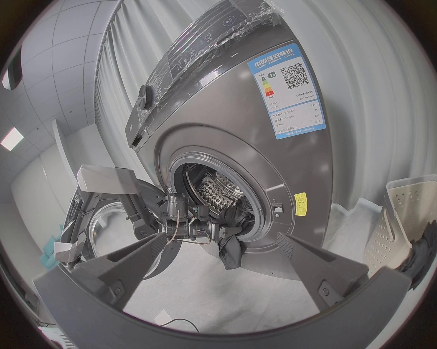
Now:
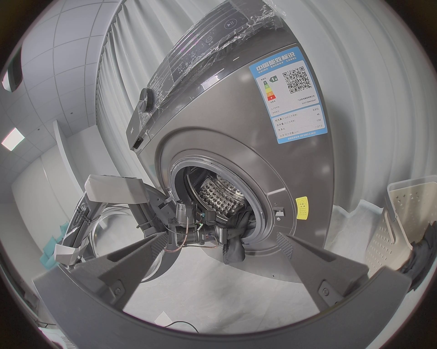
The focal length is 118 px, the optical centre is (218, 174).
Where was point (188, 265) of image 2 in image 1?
[187, 263]
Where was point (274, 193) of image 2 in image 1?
[273, 190]
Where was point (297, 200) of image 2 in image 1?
[295, 196]
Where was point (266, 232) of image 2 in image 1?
[265, 229]
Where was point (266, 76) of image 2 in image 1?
[264, 72]
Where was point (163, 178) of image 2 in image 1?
[163, 176]
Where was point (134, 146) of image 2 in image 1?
[133, 144]
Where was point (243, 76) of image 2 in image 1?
[242, 73]
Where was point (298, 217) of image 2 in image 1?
[296, 213]
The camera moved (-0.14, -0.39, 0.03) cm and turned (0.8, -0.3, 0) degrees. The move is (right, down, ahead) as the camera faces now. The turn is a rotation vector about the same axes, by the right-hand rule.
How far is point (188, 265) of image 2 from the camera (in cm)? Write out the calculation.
In image 1: (187, 263)
Lens distortion: too large to triangulate
Depth: about 65.7 cm
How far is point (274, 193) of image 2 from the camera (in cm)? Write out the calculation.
In image 1: (273, 190)
Lens distortion: small
Corrected for the turn = (273, 190) rotated by (-0.8, 0.3, 0) degrees = (274, 192)
Shift in y = 192 - 193 = -1 px, too small to triangulate
Depth: about 20.0 cm
